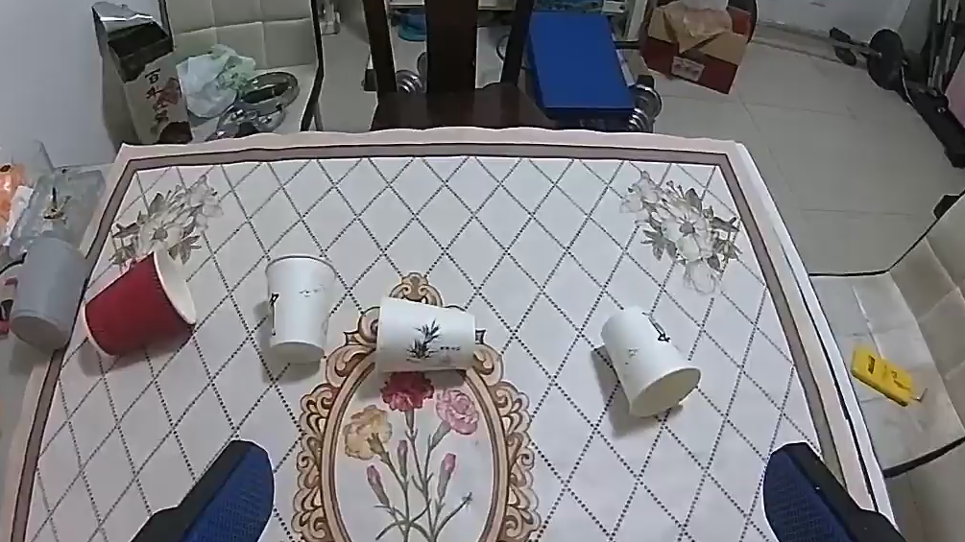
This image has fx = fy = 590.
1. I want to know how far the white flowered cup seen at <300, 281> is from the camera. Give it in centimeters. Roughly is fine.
Roughly 55cm from the viewpoint.
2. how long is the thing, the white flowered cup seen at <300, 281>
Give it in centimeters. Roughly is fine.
10cm, roughly.
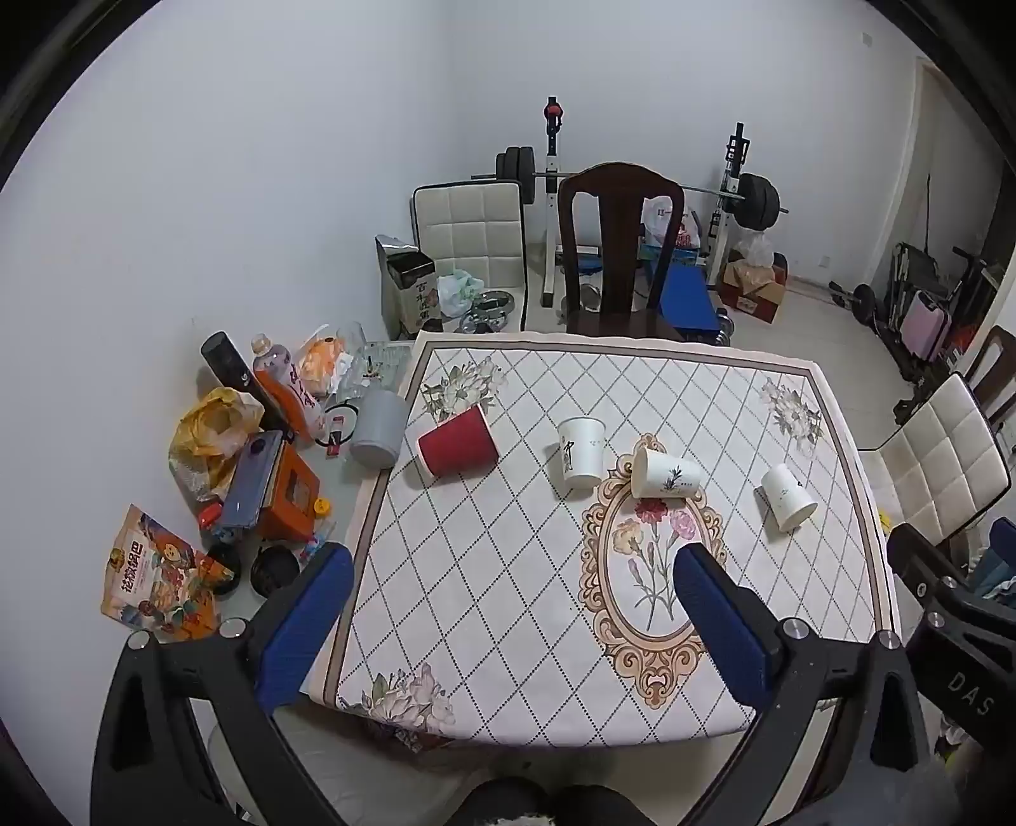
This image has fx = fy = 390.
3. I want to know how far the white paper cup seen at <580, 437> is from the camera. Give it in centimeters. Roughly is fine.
Roughly 56cm from the viewpoint.
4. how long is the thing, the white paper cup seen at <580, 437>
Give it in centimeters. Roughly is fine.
10cm, roughly.
